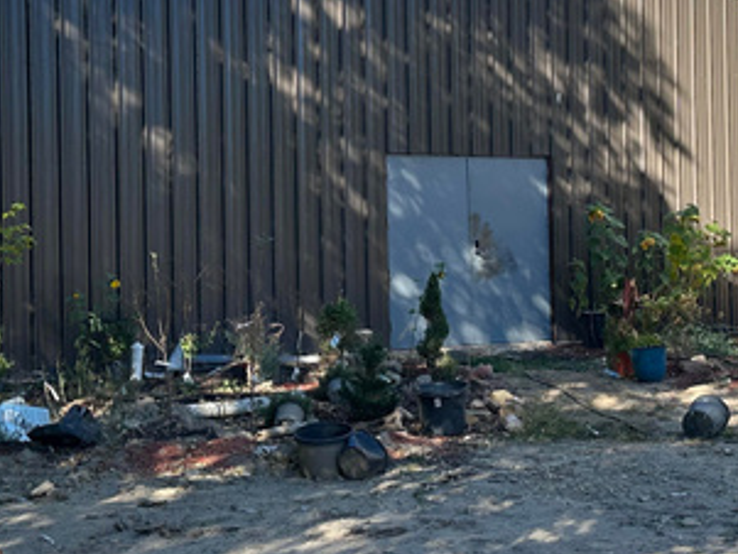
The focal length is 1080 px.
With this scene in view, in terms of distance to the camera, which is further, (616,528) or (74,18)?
(74,18)

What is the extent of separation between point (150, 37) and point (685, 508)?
6.76 metres

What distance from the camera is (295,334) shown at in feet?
35.4

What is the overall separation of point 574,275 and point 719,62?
3.48 m

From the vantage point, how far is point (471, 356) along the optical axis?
37.2ft

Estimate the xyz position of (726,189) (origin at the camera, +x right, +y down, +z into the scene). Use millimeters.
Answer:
(4440, -1078, 13063)

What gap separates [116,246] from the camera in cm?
1011

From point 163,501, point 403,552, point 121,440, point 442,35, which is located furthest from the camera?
point 442,35

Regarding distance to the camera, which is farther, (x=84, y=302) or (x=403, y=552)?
(x=84, y=302)

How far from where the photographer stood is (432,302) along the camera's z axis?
365 inches

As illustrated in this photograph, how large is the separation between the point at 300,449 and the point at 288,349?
3840mm

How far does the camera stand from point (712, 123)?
42.6 ft

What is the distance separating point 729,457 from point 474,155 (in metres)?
5.47

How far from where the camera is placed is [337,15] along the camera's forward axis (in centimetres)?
1100

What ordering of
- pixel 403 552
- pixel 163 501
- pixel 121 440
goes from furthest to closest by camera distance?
pixel 121 440 → pixel 163 501 → pixel 403 552

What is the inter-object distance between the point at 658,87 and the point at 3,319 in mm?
7782

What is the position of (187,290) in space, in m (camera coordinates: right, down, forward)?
(-1.70, 0.12, 10.36)

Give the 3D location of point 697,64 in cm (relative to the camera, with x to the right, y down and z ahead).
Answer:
(404, -261, 1290)

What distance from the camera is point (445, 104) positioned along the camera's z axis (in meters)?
11.6

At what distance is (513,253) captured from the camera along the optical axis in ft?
39.1

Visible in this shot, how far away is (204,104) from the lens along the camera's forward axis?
410 inches

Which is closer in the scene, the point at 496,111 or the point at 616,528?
the point at 616,528

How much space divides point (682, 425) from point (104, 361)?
5.08m
